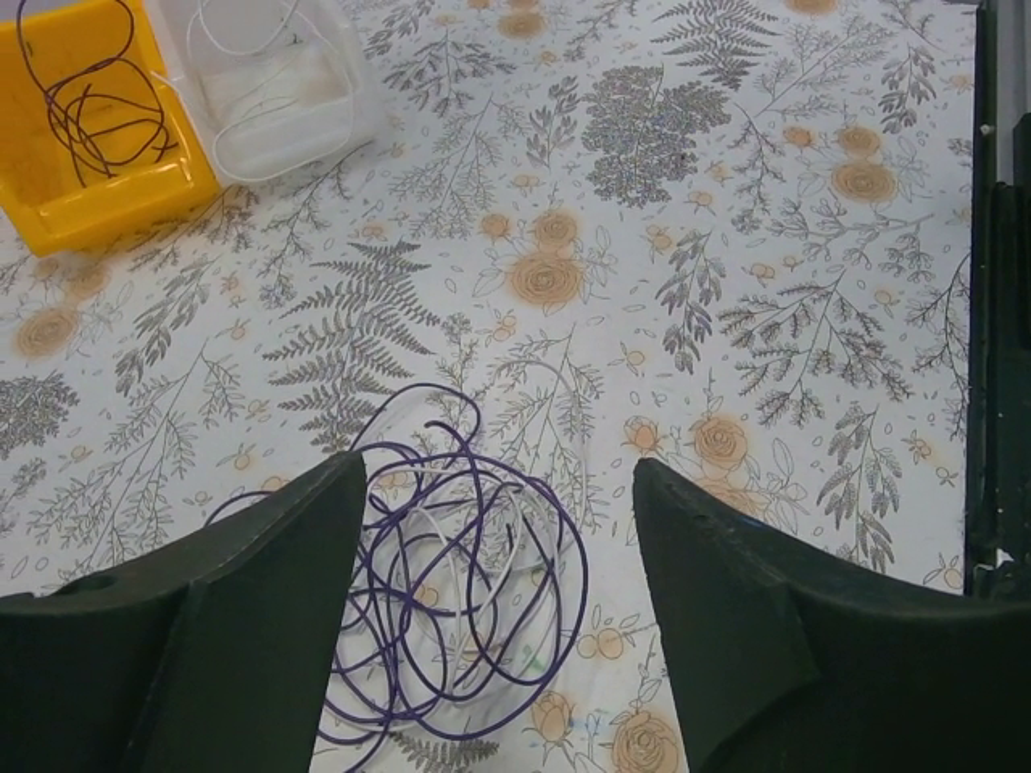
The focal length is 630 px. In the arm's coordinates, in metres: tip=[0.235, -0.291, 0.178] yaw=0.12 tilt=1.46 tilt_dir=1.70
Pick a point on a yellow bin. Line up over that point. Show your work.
Yellow bin: pixel (55, 213)
Where the gripper would land: (525, 626)
Offset right in the picture ≈ -0.287 m
Offset up in the picture ≈ 0.237 m
Picture right, in the arm's axes = (cos(yaw), sin(yaw)) = (cos(0.12), sin(0.12)) = (0.993, 0.120)
Picture up, in the arm's axes = (-sin(yaw), cos(yaw)) = (-0.120, 0.993)
Move = offset right × picture right + offset up × picture up = -0.287 × (0.993, 0.120) + 0.237 × (-0.120, 0.993) = (-0.313, 0.201) m
Target = tip + move = (0.235, -0.291) + (-0.313, 0.201) = (-0.078, -0.090) m
Length of the move = √((-0.313)² + 0.201²) = 0.372 m
Lined up already (within 0.02 m)? 0.372 ≥ 0.02, so no
